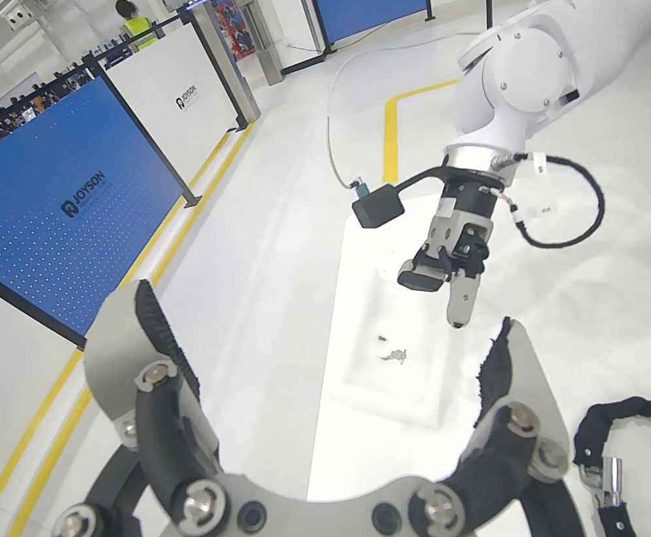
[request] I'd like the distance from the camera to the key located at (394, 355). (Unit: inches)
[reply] ~19.6 in
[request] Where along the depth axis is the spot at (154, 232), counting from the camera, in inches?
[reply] ~98.2 in
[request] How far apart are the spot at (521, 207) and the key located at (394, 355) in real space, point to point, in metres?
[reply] ~0.415 m
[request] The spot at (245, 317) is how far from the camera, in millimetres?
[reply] ~1620 mm
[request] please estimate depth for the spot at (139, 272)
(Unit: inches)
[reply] ~90.9 in
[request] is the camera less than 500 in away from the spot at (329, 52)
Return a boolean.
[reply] True
